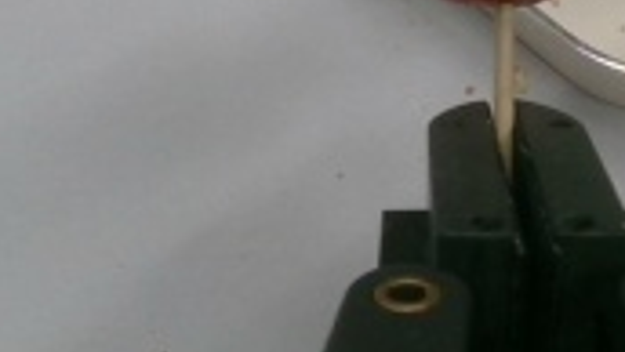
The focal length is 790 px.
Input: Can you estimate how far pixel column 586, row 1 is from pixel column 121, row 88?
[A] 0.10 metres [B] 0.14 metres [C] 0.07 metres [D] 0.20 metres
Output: [A]
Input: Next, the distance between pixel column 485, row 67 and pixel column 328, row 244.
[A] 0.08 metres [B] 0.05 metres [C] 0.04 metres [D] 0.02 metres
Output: [B]
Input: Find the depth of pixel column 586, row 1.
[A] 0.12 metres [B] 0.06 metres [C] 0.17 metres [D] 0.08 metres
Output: [C]
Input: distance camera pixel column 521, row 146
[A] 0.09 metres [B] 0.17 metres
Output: [A]
